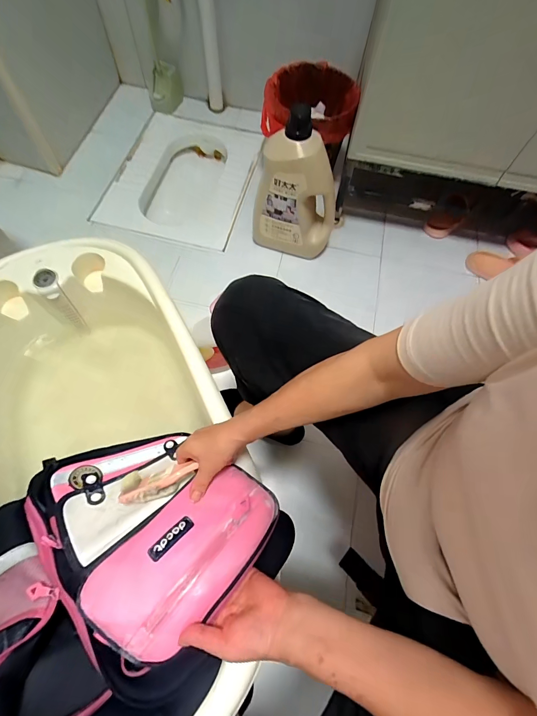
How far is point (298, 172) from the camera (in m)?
0.81
